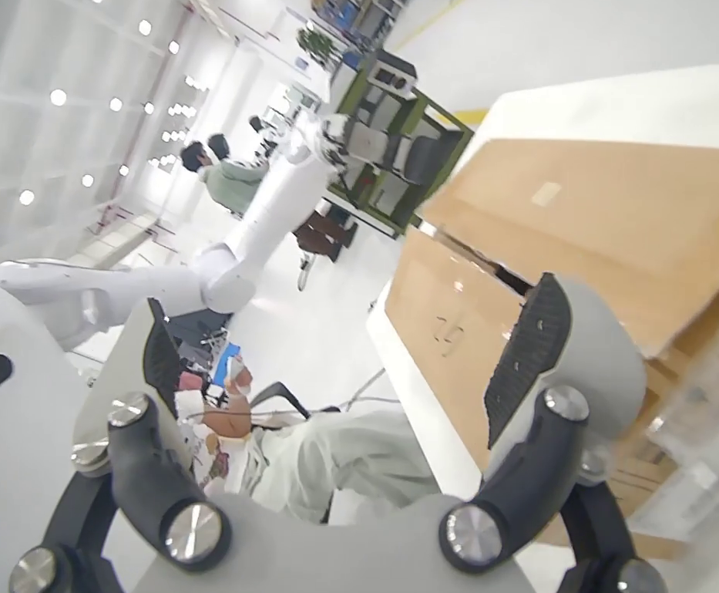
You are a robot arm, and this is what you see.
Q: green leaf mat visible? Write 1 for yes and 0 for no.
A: 0
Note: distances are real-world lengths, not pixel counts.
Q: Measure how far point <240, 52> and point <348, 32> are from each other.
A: 70.5 inches
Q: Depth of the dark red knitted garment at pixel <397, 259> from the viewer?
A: no dark red knitted garment in this image
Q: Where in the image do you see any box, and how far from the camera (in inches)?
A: <609, 218>, 9.0 inches
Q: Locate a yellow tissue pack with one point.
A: can't see any yellow tissue pack
